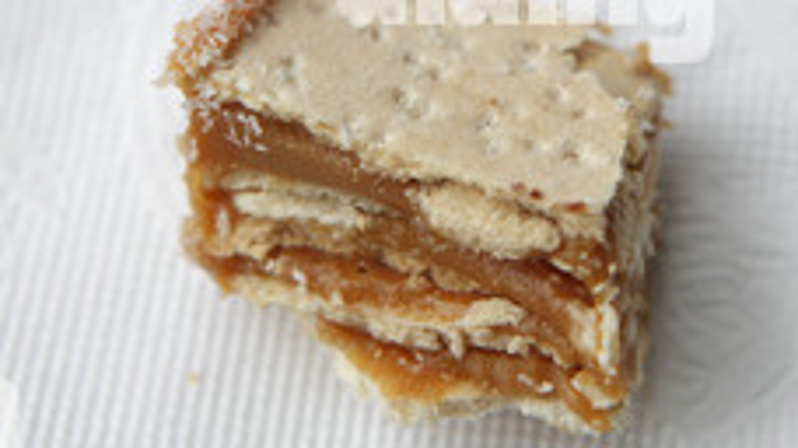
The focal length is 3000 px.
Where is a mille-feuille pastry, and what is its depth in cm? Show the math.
Position in the image: (428, 187)
Edge pixels: (187, 22), (642, 341)
Size in pixels = √((642 - 187)² + (341 - 22)²) = 556 px
Real size ≈ 5.0 cm
Distance from the camera = focal length · real size / size in pixels = 3000 · 5.0 / 556 = 27.0 cm
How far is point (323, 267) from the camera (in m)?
0.274
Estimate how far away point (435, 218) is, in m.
0.266
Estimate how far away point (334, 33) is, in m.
0.273
